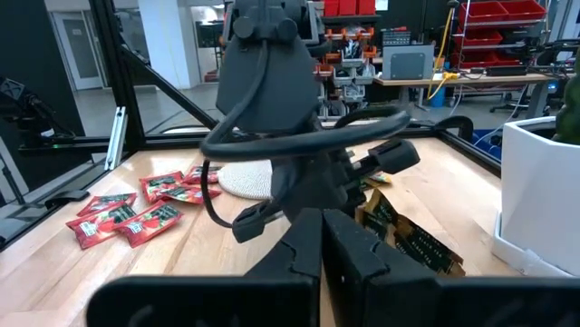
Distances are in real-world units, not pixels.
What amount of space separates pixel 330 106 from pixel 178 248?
2.134 metres

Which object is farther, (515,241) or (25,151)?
(25,151)

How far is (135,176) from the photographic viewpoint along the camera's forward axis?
22.06 inches

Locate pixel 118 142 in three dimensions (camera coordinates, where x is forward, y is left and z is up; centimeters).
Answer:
(62.6, 37.2, 4.9)

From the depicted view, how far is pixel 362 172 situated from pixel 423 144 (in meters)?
0.480

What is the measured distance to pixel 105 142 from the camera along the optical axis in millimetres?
695

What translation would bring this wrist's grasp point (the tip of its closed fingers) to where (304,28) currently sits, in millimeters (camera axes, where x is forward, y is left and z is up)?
(134, 0, 131)

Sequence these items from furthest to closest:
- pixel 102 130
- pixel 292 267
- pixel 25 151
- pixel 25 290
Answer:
pixel 102 130, pixel 25 151, pixel 25 290, pixel 292 267

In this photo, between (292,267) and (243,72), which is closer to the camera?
(292,267)

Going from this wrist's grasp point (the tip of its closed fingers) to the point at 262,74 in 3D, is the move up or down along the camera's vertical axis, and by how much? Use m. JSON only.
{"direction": "up", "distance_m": 0.075}

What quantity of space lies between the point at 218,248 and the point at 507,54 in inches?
164.01

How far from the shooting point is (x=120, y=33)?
0.618 metres

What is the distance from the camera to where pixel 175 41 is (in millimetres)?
4475

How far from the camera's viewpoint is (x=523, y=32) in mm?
3366

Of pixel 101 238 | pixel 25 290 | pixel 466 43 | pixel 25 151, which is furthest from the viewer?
pixel 466 43

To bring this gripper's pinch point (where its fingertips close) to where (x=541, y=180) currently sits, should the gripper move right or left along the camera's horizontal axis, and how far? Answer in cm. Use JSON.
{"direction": "right", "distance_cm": 21.2}

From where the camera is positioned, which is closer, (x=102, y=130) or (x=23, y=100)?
(x=23, y=100)

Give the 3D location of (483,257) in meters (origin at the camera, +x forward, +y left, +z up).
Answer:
(0.325, -0.212, -0.102)

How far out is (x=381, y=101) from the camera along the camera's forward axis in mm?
2452

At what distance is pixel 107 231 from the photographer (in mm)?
389

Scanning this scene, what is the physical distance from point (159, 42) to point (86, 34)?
37.64 inches

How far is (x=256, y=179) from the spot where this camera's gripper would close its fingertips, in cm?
42.1

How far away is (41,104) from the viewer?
25.95 inches

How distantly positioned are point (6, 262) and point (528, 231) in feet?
1.879

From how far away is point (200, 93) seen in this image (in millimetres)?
4392

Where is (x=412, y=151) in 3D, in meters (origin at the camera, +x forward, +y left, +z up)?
(0.250, -0.102, 0.012)
